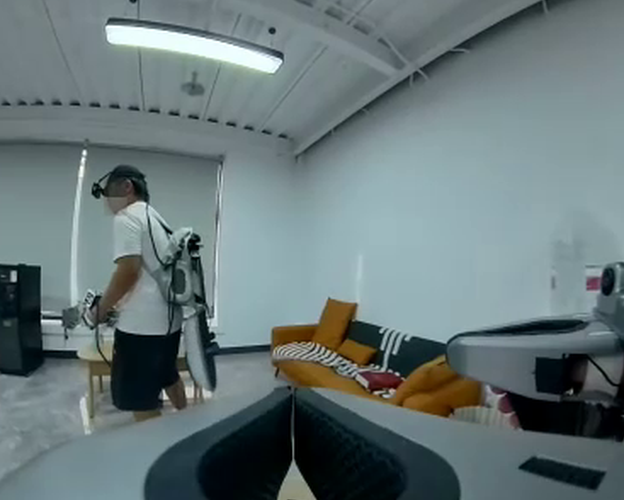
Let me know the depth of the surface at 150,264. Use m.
1.04 meters
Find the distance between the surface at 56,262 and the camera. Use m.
2.22 meters
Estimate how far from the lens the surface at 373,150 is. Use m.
2.48 meters
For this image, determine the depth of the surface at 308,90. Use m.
2.53 meters
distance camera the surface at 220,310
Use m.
3.10 meters
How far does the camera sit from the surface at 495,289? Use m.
1.42 meters
